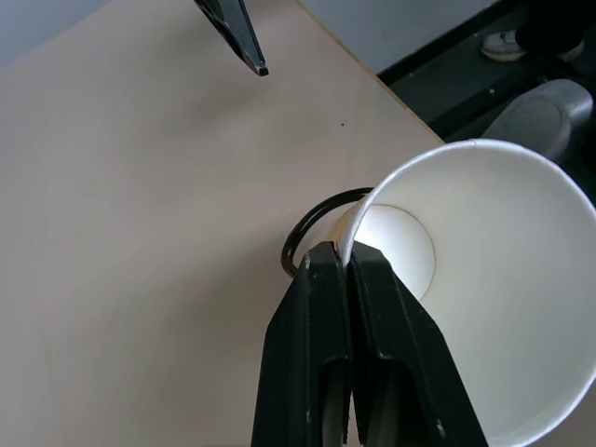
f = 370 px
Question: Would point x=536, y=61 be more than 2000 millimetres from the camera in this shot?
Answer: no

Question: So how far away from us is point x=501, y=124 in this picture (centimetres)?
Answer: approximately 41.6 centimetres

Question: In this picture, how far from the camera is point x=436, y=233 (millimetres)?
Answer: approximately 146 millimetres

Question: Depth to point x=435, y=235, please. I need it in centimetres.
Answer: approximately 14.7 centimetres

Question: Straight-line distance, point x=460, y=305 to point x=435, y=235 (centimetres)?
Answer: approximately 2.9 centimetres

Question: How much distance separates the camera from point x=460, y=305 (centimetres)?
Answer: approximately 13.8 centimetres

